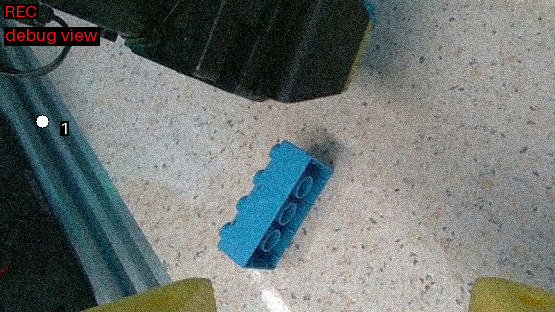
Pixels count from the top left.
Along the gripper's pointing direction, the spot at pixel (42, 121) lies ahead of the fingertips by 238 mm.
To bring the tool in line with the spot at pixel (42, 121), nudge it left.
